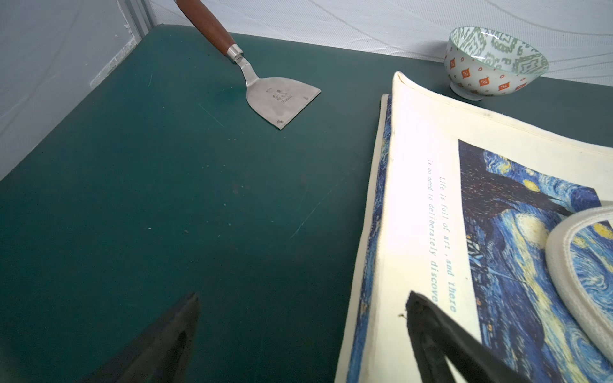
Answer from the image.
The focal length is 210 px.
the surface at 298,100 camera depth	26.9 centimeters
line length the surface at 403,184 to the surface at 181,360	18.3 centimeters
depth of the surface at 181,360	8.3 centimeters
more distant of the surface at 468,73 / the surface at 476,19	the surface at 476,19
closer one (the surface at 306,153, the surface at 151,265)	the surface at 151,265
camera range to the surface at 403,184	18.8 centimeters
